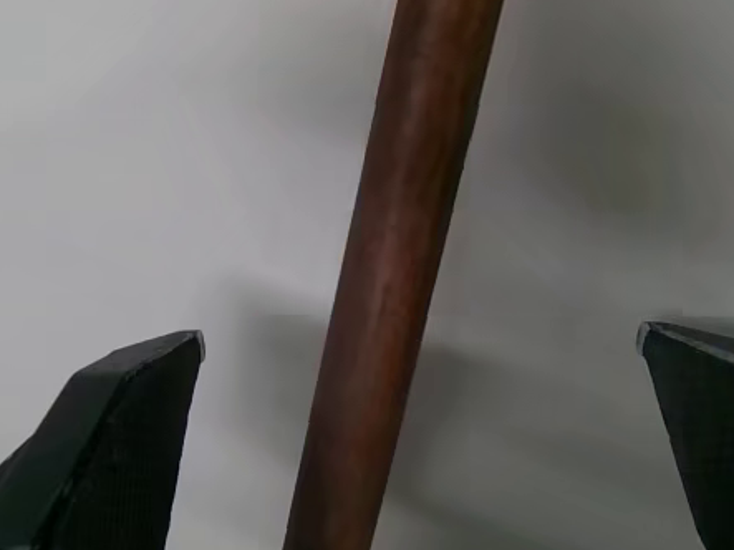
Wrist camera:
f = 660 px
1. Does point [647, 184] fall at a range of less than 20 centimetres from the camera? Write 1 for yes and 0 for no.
1
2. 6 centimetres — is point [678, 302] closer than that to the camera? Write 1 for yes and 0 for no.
0
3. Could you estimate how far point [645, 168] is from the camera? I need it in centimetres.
The picture puts point [645, 168] at a depth of 11.2 centimetres.
